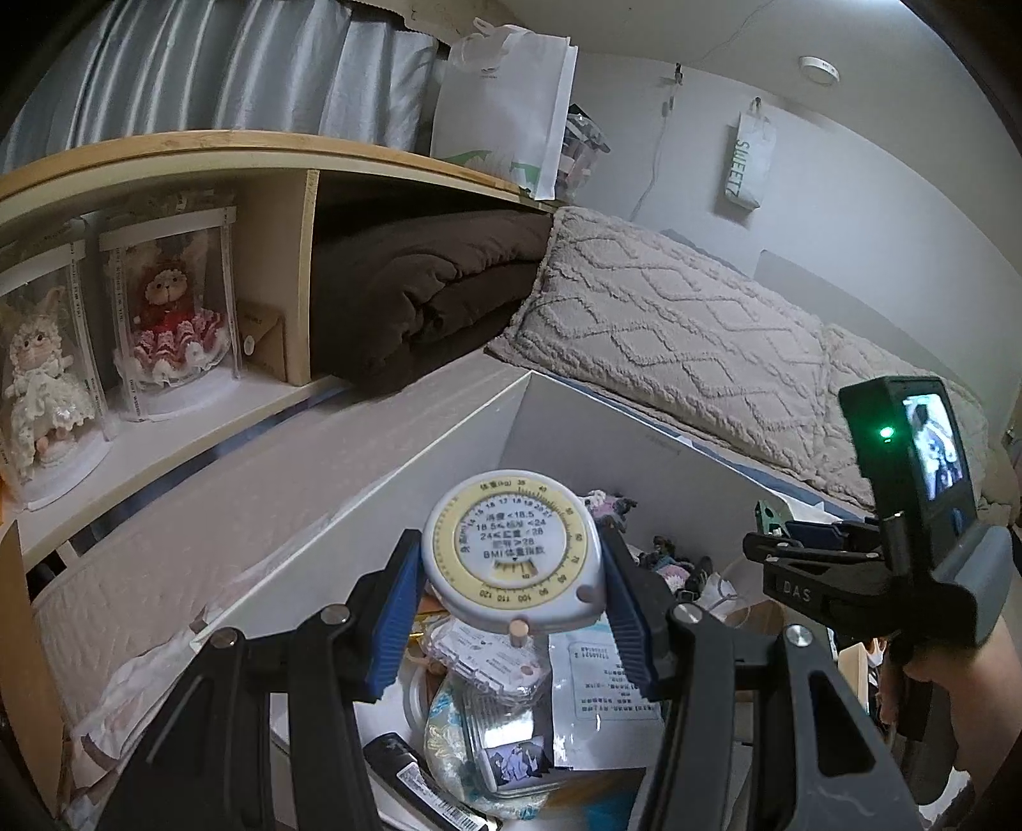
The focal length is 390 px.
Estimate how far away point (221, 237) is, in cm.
29.7
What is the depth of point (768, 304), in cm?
64.1
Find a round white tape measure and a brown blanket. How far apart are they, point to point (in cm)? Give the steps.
Round white tape measure: at (509, 541), depth ≈ 10.9 cm
Brown blanket: at (406, 295), depth ≈ 40.9 cm
Difference across the image ≈ 22.0 cm
Depth difference = 40.9 − 10.9 = 30.0 cm
Total distance = √(difference across the image² + depth difference²) = √(22.0² + 30.0²) = 37.2 cm
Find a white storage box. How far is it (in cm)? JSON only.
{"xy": [541, 425], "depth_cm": 34.2}
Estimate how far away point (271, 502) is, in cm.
29.4
